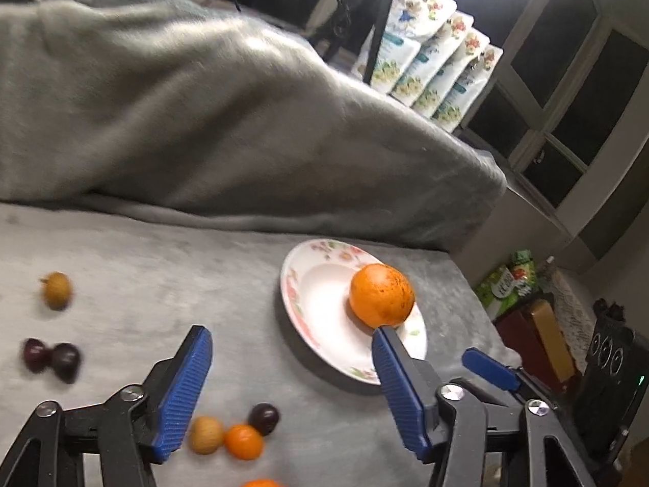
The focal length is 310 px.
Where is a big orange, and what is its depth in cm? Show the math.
Pixel: (381, 296)
Endpoints: (360, 320), (401, 272)
Apparent span = sqrt((401 - 360)^2 + (320 - 272)^2) = 63 px
Actual span ≈ 6.6 cm
Distance from the camera = focal length * actual span / apparent span = 310 * 6.6 / 63 = 32.5 cm
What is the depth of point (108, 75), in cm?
18.6
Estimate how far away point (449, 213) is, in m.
0.48
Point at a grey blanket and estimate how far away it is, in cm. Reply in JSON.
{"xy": [166, 111], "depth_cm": 22.9}
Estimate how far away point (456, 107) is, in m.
0.53
